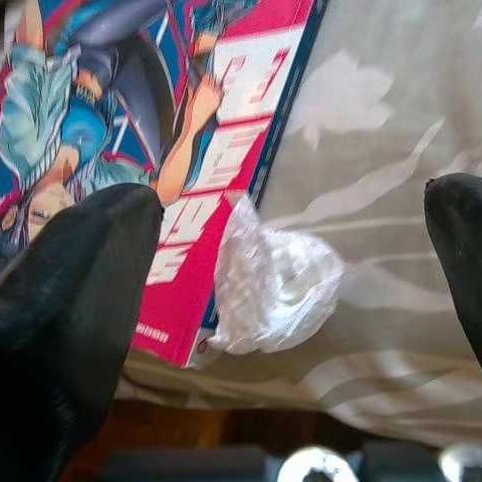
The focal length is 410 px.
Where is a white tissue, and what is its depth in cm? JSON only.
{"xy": [276, 276], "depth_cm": 15.0}
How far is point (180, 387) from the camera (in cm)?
20.6
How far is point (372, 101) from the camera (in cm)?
18.0
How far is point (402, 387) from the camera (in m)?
0.18
